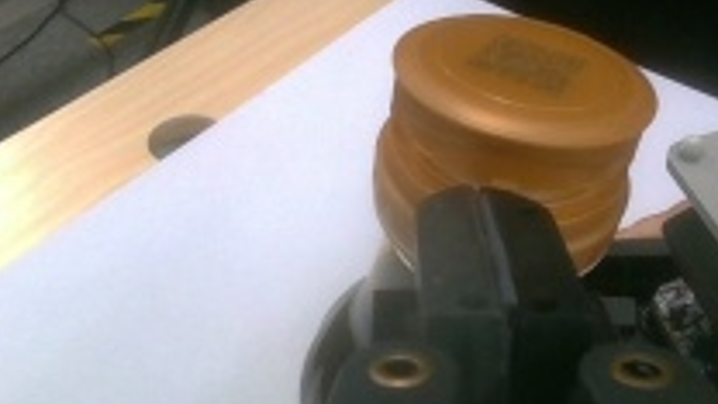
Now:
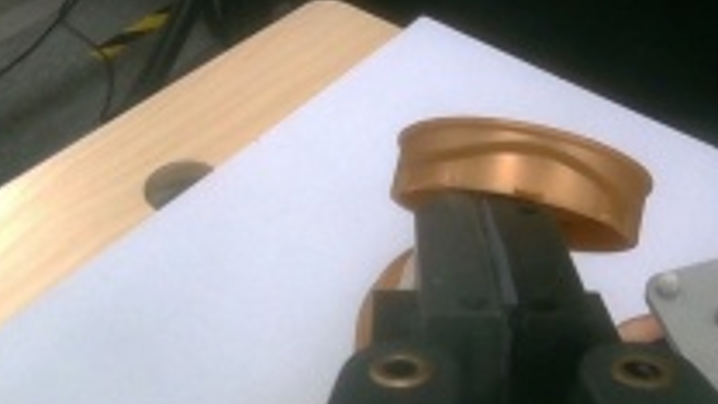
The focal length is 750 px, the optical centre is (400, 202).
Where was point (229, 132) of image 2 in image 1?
[231, 89]
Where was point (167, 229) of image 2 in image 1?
[171, 177]
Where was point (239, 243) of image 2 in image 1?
[244, 190]
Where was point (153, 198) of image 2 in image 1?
[156, 150]
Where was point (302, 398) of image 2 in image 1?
[309, 337]
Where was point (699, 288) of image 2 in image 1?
out of view
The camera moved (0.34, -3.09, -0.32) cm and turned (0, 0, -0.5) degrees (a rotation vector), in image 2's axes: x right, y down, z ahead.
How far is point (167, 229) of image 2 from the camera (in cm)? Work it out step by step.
Match in image 1: (171, 177)
Lens distortion: small
Without the rotation = (171, 177) rotated by (0, 0, 0.5) degrees = (171, 175)
Parallax in y = 175 − 229 = -54 px
Pixels from centre = 175 − 202 = -27 px
Depth = (focal length × move down − pixels from centre × move ahead) / parallax = (750 × (-3.09) − (-27) × (-0.32)) / (-54) = (-2317.5 − 8.64) / (-54) = -2326.14 / (-54) = 43.1 cm
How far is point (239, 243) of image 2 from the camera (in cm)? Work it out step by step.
Match in image 1: (244, 190)
Lens distortion: small
Without the rotation = (244, 190) rotated by (0, 0, 0.5) degrees = (244, 189)
Parallax in y = 189 − 243 = -54 px
Pixels from centre = 189 − 202 = -13 px
Depth = (focal length × move down − pixels from centre × move ahead) / parallax = (750 × (-3.09) − (-13) × (-0.32)) / (-54) = (-2317.5 − 4.16) / (-54) = -2321.66 / (-54) = 43.0 cm
